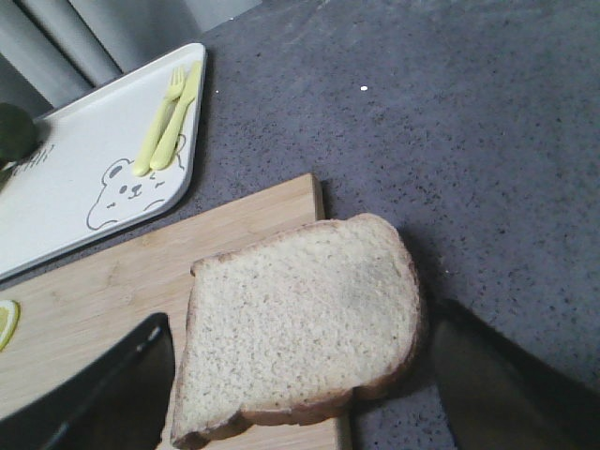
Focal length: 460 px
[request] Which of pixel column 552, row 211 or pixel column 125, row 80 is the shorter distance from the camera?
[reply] pixel column 552, row 211
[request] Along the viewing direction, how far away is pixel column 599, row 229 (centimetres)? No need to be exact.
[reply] about 23 centimetres
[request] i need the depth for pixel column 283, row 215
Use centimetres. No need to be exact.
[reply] about 31 centimetres
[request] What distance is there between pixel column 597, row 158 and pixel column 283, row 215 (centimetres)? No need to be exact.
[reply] about 19 centimetres
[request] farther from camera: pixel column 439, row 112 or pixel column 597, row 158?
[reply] pixel column 439, row 112
